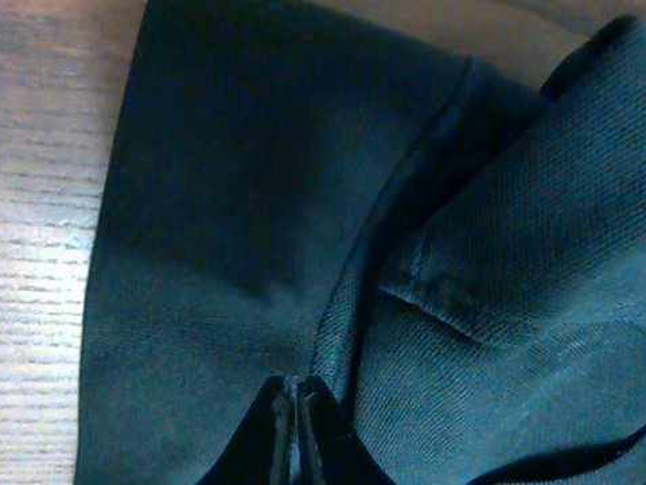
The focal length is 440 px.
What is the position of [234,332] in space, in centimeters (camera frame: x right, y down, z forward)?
(-2.2, 2.3, 10.9)

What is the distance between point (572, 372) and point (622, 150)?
2.28 inches

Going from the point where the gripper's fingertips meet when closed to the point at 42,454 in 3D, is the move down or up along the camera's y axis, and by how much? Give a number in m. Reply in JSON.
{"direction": "down", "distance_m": 0.027}

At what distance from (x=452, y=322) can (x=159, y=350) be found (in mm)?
71

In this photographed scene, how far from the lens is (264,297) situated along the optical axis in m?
0.107

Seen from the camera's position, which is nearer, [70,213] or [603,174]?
[603,174]

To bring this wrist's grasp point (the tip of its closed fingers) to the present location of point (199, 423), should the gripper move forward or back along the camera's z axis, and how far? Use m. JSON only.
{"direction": "forward", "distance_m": 0.021}

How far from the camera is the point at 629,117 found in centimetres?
7.4

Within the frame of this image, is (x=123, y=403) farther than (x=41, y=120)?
Yes

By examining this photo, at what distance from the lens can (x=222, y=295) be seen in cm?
10.5

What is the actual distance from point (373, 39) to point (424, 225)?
0.131ft

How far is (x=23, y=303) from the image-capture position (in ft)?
0.342

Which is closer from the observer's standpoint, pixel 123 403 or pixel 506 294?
pixel 506 294

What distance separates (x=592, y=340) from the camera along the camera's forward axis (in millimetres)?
103

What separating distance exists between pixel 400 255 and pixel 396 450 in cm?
5.0

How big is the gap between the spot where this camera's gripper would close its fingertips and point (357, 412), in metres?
0.022

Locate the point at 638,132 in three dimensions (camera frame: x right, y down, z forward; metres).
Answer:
(0.052, -0.018, 0.074)

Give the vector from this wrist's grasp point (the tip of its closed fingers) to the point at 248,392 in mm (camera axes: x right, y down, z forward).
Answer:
(-13, 6, 20)

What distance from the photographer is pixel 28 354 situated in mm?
109

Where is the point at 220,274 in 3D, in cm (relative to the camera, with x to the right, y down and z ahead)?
(-2.5, 0.8, 10.4)

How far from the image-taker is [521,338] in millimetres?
83

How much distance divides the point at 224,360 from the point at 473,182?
7.3cm

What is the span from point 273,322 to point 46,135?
68 mm

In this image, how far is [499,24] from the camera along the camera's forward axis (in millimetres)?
105

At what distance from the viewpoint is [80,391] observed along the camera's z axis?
0.114 meters
